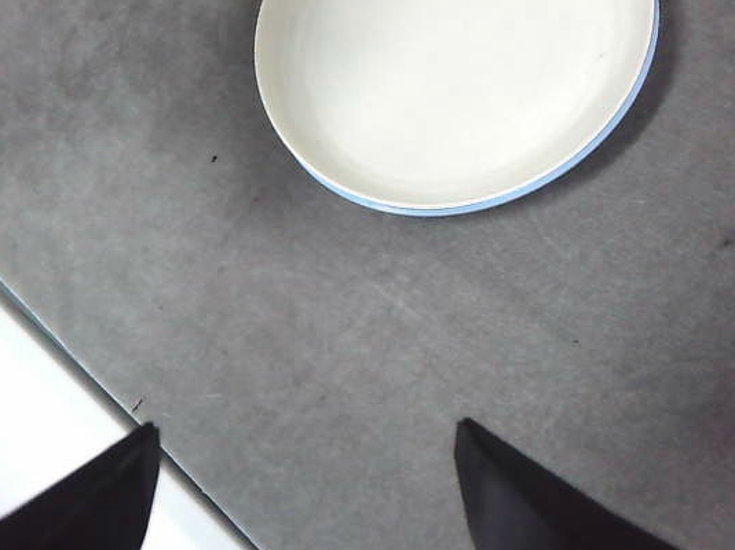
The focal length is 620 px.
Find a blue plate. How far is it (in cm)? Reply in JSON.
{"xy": [501, 197], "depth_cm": 30.6}
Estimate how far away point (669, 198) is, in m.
0.294
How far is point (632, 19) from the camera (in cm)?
30.0
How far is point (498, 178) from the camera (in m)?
0.313
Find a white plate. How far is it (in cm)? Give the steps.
Pixel: (452, 74)
Edges: (259, 90), (639, 90)
Size in the image = 639 - 259 = 380 px
Physical size ≈ 19.4 cm
Distance = focal length × physical size / size in the image = 620 × 19.4 / 380 = 31.7 cm
